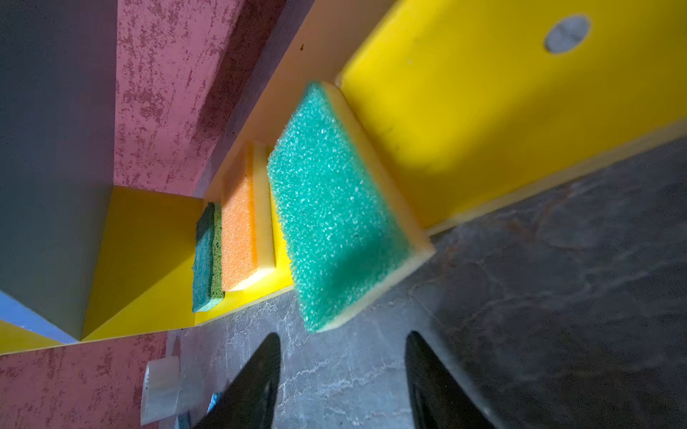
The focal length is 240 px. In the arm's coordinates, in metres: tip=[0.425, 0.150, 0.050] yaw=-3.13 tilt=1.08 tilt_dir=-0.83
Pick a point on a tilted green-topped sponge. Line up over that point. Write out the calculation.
Tilted green-topped sponge: pixel (334, 208)
Where the gripper would land: (394, 332)
Error right in the picture: about -0.005 m
Error up in the picture: about 0.053 m
Picture right, in the arm's axes = (cos(yaw), sin(yaw)) = (cos(-3.13), sin(-3.13)) = (-1.000, -0.012)
Picture up, in the arm's axes = (-sin(yaw), cos(yaw)) = (0.012, -1.000)
Move = error right * picture right + error up * picture up = -0.005 * (-1.000, -0.012) + 0.053 * (0.012, -1.000) = (0.006, -0.053) m
Goal = tip + move = (0.425, 0.150) + (0.006, -0.053) = (0.431, 0.097) m
Length of the move = sqrt(0.006^2 + (-0.053)^2) = 0.053 m
Lined up to begin with (within 0.02 m)? 0.053 >= 0.02, so no
